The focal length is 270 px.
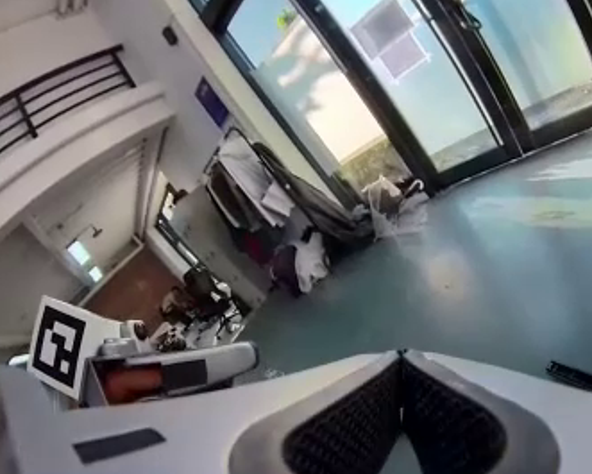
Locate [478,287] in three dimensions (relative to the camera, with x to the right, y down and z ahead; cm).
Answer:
(76.9, 23.8, 98.3)

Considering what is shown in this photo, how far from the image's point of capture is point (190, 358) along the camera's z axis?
207 millimetres

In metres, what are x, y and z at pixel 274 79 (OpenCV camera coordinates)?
(-0.280, -1.437, 2.397)

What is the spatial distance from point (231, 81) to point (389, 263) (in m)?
2.136

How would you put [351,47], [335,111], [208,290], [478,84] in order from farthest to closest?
[208,290] > [335,111] > [351,47] > [478,84]

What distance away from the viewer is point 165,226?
6141 millimetres

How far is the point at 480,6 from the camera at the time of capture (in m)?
1.043

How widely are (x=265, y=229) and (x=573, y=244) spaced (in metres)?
2.589

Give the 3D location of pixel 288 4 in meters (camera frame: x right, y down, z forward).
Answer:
(-0.212, -1.837, 1.843)

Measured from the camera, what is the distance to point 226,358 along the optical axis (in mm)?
211

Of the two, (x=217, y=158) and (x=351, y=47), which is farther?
(x=217, y=158)

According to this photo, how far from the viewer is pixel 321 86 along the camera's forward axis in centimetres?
215.1

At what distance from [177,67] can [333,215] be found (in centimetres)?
217.3

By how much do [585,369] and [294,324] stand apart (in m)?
1.932

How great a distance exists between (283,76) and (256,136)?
1.967ft

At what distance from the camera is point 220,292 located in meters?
4.406

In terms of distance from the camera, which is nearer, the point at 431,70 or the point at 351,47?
the point at 431,70

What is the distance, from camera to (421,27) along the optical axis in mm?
1352

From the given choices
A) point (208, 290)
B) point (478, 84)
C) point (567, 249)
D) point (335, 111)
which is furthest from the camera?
point (208, 290)

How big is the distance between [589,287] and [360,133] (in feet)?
6.669

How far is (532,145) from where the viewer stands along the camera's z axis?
1.305m

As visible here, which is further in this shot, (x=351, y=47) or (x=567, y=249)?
(x=351, y=47)

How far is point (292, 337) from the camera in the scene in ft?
6.593
